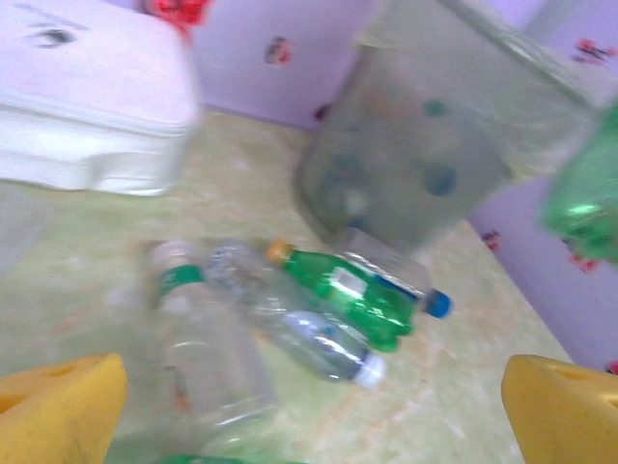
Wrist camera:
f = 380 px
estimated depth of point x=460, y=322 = 0.506 m.
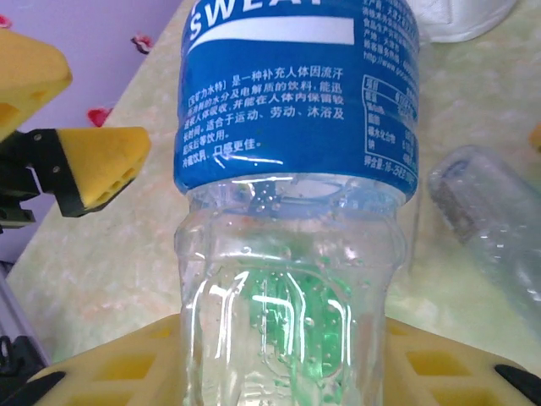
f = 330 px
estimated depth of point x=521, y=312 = 0.181 m.
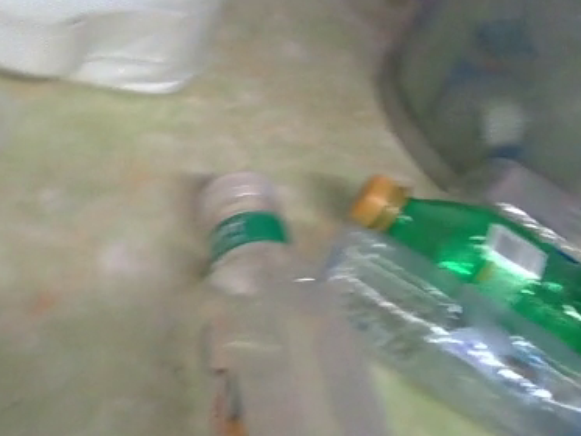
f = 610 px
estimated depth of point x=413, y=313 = 0.285 m.
